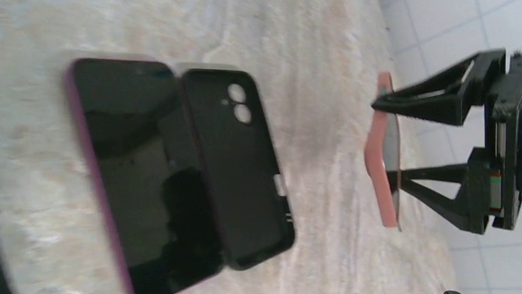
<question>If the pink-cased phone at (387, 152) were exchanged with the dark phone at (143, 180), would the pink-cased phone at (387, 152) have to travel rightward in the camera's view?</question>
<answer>no</answer>
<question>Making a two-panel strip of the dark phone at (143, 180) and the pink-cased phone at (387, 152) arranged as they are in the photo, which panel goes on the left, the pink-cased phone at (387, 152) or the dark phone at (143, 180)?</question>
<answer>the dark phone</answer>
